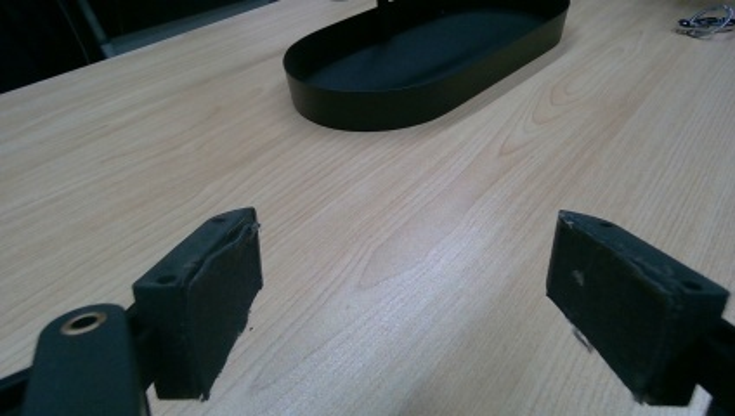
<question>Are the camera and the trinket at <706, 19> separated by more than 19 cm? Yes or no?</question>
<answer>Yes.</answer>
<question>What's the z-distance of the tray at <416, 104> from the camera?</question>
<answer>25.9 cm.</answer>
<question>What's the distance to pixel <503, 264> from the camera position?</question>
<answer>17.4 cm.</answer>
<question>I need to know which is nearer the camera, pixel <423, 330> or pixel <281, 169>.</question>
<answer>Pixel <423, 330>.</answer>
<question>At what distance from the camera does pixel <383, 195> appear?</question>
<answer>21.8 cm.</answer>
